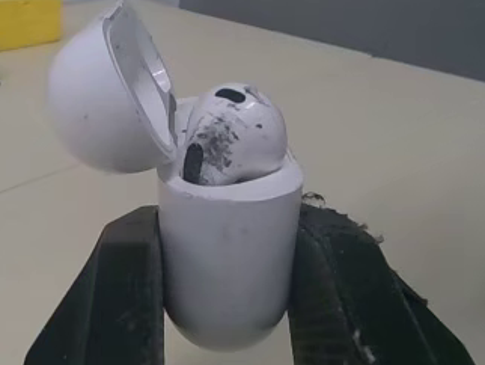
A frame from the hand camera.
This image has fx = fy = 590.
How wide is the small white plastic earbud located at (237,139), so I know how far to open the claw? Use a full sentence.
Width-wise, the small white plastic earbud located at (237,139) comes in at 0.013 m.
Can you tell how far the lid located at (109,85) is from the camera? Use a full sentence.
From where the picture was taken, the lid located at (109,85) is about 0.071 m away.
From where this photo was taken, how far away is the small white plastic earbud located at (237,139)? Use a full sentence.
The distance from the camera to the small white plastic earbud located at (237,139) is 0.076 m.
